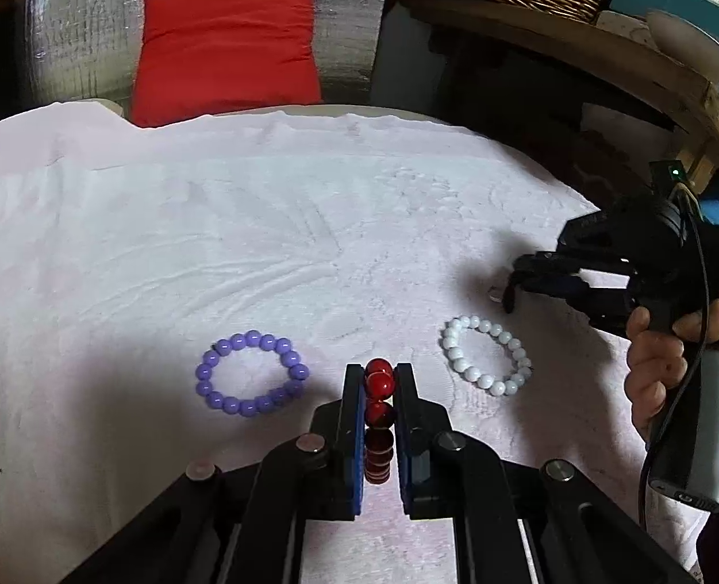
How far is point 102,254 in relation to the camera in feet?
0.779

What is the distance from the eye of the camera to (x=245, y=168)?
0.352 meters

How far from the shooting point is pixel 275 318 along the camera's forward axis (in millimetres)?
217

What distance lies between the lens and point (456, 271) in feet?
0.902

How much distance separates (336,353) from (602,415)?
19.0 cm

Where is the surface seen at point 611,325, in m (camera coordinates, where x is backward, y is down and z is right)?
(-0.219, 0.027, 0.192)

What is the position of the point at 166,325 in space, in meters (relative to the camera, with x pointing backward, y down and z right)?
(-0.201, 0.022, -0.124)

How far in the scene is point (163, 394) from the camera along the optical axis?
0.170m

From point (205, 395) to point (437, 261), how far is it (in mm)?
198

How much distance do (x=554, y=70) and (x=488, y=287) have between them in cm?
75.5

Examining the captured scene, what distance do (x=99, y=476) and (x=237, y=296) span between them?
14.6 cm

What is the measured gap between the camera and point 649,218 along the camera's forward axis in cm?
13.8

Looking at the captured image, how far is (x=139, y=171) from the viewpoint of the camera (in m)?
0.338

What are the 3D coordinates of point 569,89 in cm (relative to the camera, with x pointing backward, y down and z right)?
(-62.9, -48.1, 49.7)

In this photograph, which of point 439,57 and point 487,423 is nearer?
point 487,423

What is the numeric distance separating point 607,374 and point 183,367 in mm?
295

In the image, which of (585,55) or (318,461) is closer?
(318,461)

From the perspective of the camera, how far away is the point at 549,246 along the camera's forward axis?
12.62 inches

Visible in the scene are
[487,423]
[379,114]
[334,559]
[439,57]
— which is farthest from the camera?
[439,57]

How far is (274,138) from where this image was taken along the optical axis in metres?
0.410

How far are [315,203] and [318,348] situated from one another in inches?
6.22

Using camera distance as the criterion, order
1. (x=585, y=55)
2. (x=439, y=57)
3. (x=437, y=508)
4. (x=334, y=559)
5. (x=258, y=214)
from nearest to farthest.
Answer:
(x=437, y=508) < (x=334, y=559) < (x=258, y=214) < (x=585, y=55) < (x=439, y=57)

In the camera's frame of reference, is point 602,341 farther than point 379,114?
No
